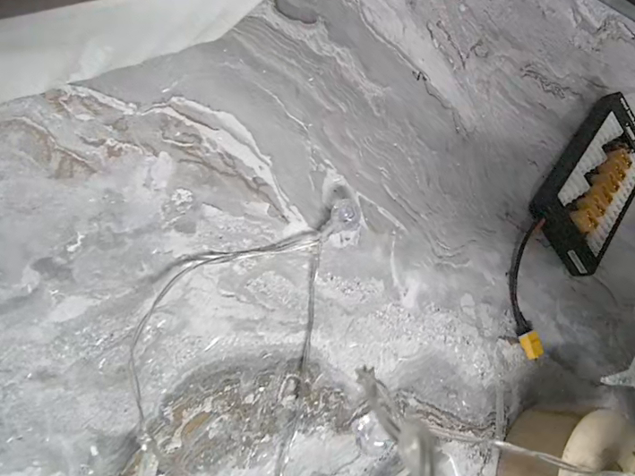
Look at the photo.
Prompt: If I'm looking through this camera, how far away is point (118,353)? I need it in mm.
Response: 291

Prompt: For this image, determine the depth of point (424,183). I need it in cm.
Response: 37.8

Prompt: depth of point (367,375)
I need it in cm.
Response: 34.5

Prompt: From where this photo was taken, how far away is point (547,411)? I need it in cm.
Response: 38.5

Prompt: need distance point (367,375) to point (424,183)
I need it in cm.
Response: 11.6

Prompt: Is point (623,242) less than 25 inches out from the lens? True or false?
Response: True.

